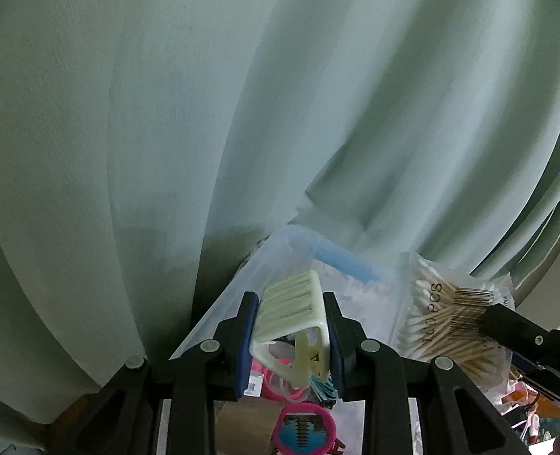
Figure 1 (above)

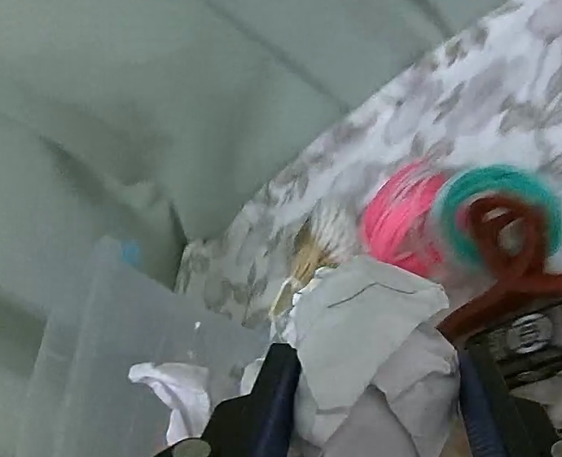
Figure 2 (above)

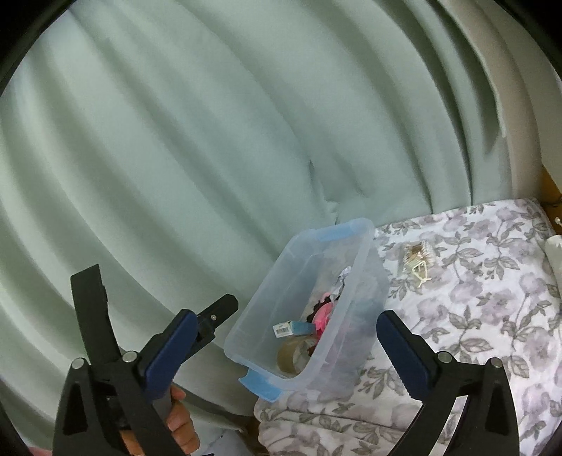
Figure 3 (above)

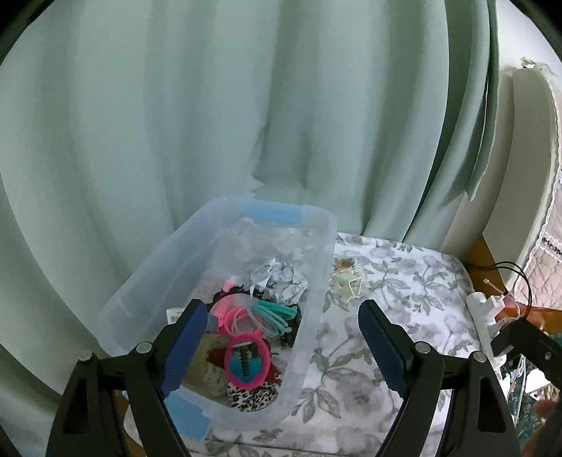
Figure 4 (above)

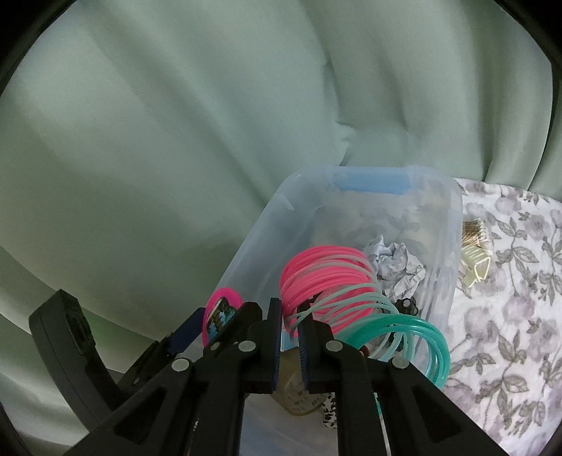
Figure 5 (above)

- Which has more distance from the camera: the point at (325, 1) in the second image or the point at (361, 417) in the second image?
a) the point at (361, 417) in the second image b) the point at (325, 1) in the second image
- b
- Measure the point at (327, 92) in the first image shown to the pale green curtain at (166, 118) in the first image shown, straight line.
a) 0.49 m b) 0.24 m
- b
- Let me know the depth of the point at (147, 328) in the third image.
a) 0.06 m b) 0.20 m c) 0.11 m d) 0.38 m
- d
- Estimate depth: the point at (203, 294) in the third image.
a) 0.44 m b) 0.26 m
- a
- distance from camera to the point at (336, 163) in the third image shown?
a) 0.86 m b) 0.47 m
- b
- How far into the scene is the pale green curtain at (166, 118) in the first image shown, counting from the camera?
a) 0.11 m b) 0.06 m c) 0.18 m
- c
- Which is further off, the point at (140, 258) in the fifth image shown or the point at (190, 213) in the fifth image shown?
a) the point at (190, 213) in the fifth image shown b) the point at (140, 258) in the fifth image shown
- a
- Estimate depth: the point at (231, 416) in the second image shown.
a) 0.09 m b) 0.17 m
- a
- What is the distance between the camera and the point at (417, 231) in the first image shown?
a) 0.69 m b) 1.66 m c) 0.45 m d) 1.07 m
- c
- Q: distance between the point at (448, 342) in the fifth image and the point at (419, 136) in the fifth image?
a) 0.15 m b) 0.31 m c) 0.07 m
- b
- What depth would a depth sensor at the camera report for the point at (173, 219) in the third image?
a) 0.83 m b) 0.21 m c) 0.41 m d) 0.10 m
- c
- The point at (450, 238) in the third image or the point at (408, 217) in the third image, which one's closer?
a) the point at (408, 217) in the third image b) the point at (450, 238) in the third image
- b
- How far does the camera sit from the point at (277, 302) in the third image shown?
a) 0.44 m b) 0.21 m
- a
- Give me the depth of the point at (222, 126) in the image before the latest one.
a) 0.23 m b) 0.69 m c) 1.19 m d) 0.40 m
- d
